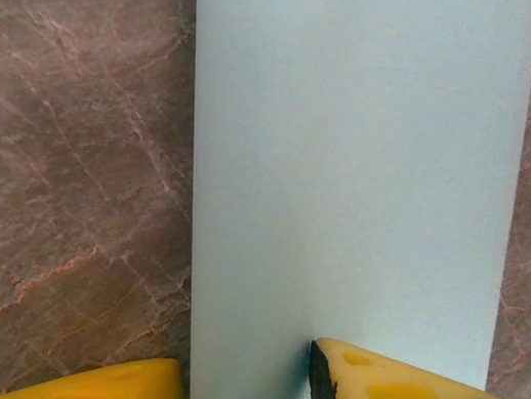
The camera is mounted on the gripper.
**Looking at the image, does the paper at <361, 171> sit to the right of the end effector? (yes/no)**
yes

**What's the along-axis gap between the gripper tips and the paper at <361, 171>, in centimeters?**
About 1.8 centimeters.

